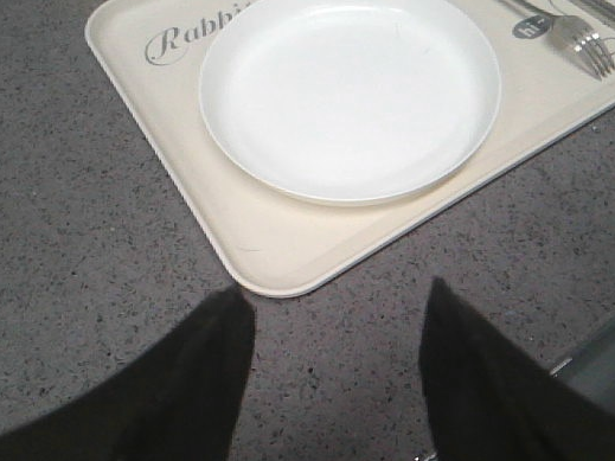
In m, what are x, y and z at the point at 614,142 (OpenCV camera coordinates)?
(0.179, -0.051, 0.331)

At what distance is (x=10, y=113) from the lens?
0.381 metres

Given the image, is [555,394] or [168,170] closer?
[555,394]

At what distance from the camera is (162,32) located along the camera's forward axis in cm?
40.5

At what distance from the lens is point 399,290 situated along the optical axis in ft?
0.978

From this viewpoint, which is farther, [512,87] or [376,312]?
[512,87]

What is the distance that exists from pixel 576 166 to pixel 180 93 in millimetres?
246

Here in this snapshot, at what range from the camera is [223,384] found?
11.1 cm

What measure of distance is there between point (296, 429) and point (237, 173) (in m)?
0.147

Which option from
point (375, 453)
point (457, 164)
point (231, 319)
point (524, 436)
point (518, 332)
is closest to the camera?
point (524, 436)

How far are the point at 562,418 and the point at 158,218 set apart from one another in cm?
28.4

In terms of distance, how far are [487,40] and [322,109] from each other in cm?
11.6

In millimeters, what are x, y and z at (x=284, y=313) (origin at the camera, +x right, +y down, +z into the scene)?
(-11, 42, 297)

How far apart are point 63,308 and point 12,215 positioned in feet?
0.236

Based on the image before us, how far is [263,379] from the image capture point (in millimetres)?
282

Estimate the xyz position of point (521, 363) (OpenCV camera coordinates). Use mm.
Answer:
(33, 21, 90)

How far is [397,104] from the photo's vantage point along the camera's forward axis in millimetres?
356

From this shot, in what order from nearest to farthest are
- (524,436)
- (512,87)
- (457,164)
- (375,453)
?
(524,436)
(375,453)
(457,164)
(512,87)

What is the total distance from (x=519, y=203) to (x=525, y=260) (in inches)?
1.38

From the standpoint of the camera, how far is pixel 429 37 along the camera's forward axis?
1.255ft

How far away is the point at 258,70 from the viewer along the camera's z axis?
0.380m

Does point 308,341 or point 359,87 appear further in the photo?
point 359,87

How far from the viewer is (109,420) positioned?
76mm
